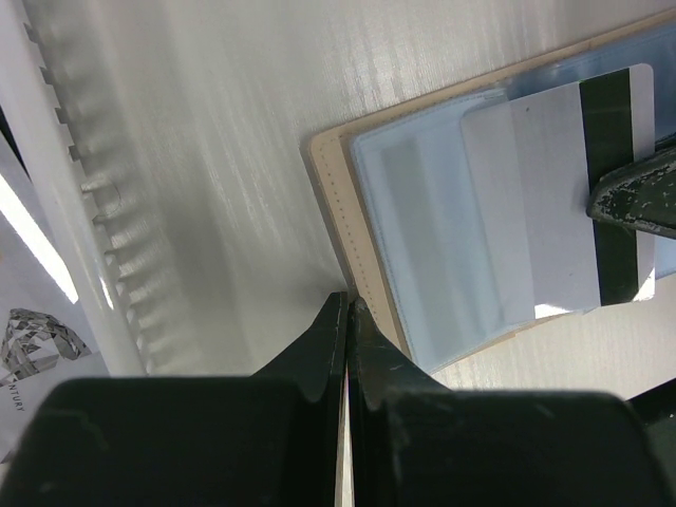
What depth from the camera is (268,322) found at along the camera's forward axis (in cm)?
14.8

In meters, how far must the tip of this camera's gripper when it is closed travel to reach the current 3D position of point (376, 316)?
0.013

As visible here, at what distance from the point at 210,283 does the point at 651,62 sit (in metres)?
0.170

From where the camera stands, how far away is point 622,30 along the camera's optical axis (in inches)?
5.63

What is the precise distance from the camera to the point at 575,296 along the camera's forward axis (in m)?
0.155

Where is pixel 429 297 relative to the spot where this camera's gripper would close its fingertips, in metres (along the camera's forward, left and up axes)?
(0.006, -0.031, 0.003)

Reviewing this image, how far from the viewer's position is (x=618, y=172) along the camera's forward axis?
12.9cm

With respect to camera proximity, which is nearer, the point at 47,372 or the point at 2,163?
the point at 2,163

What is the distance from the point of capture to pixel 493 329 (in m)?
0.165

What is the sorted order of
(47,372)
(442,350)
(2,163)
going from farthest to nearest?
(442,350) > (47,372) > (2,163)

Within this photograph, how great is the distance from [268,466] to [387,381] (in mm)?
48

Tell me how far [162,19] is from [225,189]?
0.049 metres

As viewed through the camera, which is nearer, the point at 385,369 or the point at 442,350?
the point at 385,369

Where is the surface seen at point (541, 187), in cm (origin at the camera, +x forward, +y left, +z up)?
(14.1, -6.8, 2.3)

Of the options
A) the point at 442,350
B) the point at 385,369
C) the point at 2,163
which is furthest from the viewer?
the point at 442,350

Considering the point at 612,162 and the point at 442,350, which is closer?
the point at 612,162

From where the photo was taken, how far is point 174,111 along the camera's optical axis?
120mm

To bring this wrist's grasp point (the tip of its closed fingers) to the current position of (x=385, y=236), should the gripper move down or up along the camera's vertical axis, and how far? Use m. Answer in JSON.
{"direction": "up", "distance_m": 0.025}

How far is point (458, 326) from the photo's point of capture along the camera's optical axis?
161 mm

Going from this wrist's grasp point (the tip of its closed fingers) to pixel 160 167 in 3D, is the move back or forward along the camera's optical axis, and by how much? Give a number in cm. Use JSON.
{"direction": "back", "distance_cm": 2.5}

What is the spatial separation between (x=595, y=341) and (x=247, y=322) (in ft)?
0.515

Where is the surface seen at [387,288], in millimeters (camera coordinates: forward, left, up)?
(152, -16, -13)

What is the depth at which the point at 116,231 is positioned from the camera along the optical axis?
12.7cm

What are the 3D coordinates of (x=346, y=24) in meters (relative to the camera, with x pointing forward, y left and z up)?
(0.123, -0.001, 0.069)

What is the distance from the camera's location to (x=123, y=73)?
114 mm

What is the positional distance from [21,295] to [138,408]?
11.8cm

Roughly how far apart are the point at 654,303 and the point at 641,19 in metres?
0.122
